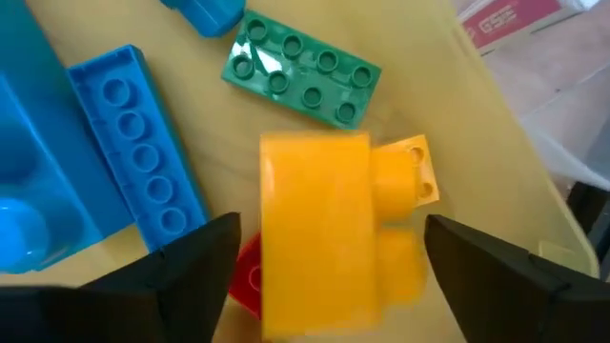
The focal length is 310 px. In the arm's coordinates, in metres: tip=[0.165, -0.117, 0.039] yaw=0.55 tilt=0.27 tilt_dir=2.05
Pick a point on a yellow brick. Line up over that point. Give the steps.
Yellow brick: at (328, 237)
Where the gripper would land: (335, 225)
Offset right in the image ≈ -0.003 m
Offset up in the image ≈ -0.002 m
Image right, in the arm's axes = (cos(yaw), sin(yaw)) = (cos(0.55), sin(0.55)) = (0.853, 0.523)
Image up, in the arm's axes = (-sin(yaw), cos(yaw)) = (-0.523, 0.853)
Move = offset right × image right + offset up × image up = -0.003 × (0.853, 0.523) + (-0.002) × (-0.523, 0.853) = (-0.002, -0.003) m
Target = tip + move = (0.165, -0.117) + (-0.002, -0.003) = (0.163, -0.120) m
Distance to move = √((-0.002)² + (-0.003)²) = 0.004 m
Lined up before moving (within 0.02 m)? 0.004 < 0.02, so yes
